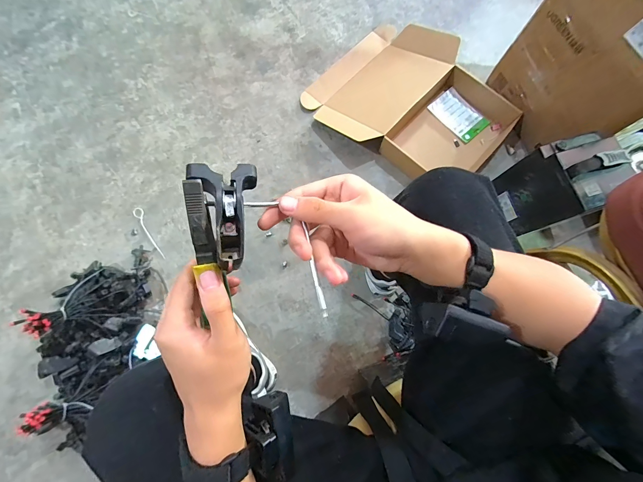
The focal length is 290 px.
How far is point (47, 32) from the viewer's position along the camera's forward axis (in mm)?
1048

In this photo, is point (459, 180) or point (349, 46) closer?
point (459, 180)

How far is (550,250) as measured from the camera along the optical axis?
0.55 meters

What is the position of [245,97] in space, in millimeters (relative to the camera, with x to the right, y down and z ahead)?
(-256, -485, 981)

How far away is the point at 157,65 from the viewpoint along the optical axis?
3.327ft

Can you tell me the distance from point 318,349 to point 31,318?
2.173 ft

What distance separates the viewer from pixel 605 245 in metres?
0.49

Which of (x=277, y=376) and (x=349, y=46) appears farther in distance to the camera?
(x=349, y=46)

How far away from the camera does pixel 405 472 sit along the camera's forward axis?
37.9 cm

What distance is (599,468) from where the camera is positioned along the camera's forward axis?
0.25 meters

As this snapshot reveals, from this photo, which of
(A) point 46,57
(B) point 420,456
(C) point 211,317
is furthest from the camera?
(A) point 46,57

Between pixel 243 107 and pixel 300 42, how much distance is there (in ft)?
1.10

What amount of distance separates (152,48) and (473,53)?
116.9 centimetres

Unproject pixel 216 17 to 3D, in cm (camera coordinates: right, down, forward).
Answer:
(-38.6, -81.7, 106.0)

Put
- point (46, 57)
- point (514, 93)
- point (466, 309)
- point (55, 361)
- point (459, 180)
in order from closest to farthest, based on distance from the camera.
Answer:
point (466, 309), point (459, 180), point (55, 361), point (514, 93), point (46, 57)

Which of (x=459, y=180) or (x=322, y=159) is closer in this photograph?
(x=459, y=180)

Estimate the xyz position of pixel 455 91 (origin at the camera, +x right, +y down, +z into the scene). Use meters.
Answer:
(0.463, -0.516, 0.999)

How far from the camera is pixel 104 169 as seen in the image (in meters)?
0.92

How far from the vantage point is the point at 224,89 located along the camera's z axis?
98.6cm

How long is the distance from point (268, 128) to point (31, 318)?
77.9 centimetres

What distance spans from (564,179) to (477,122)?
1.387ft

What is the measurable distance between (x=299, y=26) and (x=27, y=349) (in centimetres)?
134.9

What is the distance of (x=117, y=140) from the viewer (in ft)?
3.11
